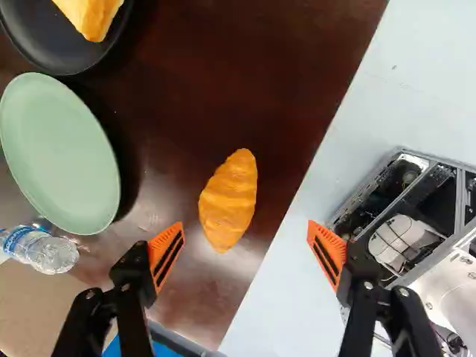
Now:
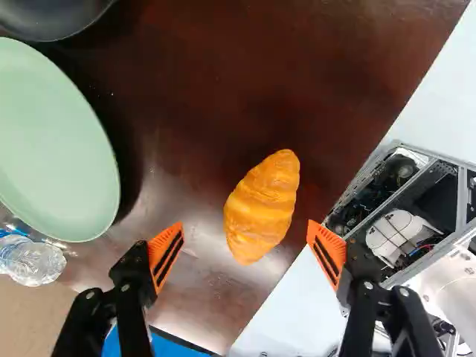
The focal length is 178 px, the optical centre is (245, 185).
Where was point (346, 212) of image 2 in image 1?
[351, 220]
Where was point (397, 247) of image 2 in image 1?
[399, 253]
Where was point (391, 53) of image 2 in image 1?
[320, 66]
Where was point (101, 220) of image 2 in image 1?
[105, 215]
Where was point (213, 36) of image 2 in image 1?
[184, 65]
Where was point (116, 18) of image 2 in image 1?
[115, 55]
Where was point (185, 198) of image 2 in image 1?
[172, 195]
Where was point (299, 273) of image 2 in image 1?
[308, 285]
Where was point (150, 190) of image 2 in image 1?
[144, 188]
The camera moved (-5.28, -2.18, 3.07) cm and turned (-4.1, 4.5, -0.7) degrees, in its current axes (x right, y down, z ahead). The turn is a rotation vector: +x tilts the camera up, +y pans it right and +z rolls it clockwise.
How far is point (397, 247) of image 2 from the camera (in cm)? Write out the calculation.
Match in image 1: (399, 253)
Lens distortion: small
With the camera's turn undone = (399, 253) rotated by (4.1, -4.5, 0.7) degrees = (372, 237)
Disparity in x = 372 − 397 = -25 px
Pixels from centre = 372 − 245 = 127 px
Depth = (focal length × move right − pixels from centre × move ahead) / disparity = (178 × (-5.28) − 127 × 3.07) / (-25) = (-939.84 − 389.89) / (-25) = -1329.73 / (-25) = 53.2 cm
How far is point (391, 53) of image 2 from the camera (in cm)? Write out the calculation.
Match in image 1: (320, 66)
Lens distortion: small
With the camera's turn undone = (320, 66) rotated by (4.1, -4.5, 0.7) degrees = (309, 52)
Disparity in x = 309 − 391 = -82 px
Pixels from centre = 309 − 245 = 64 px
Depth = (focal length × move right − pixels from centre × move ahead) / disparity = (178 × (-5.28) − 64 × 3.07) / (-82) = (-939.84 − 196.48) / (-82) = -1136.32 / (-82) = 13.9 cm
